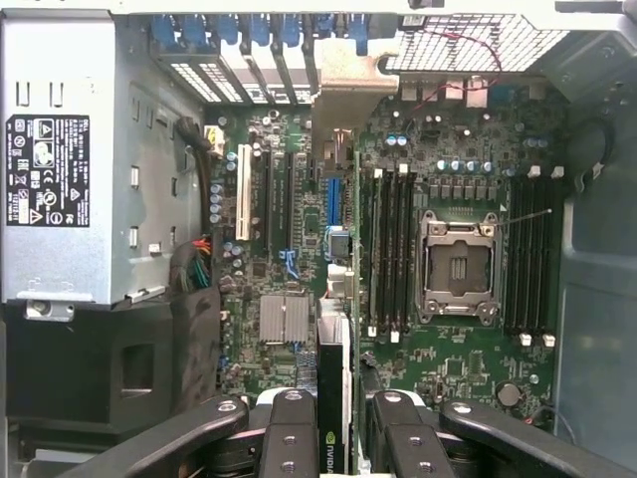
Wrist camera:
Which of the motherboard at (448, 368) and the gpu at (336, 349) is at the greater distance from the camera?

the motherboard

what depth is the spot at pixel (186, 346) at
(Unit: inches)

10.9in

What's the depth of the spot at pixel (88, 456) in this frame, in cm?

23.9cm

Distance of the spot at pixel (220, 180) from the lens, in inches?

14.3in

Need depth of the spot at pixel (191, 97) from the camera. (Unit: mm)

331mm

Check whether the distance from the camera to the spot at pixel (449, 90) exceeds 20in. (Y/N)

N

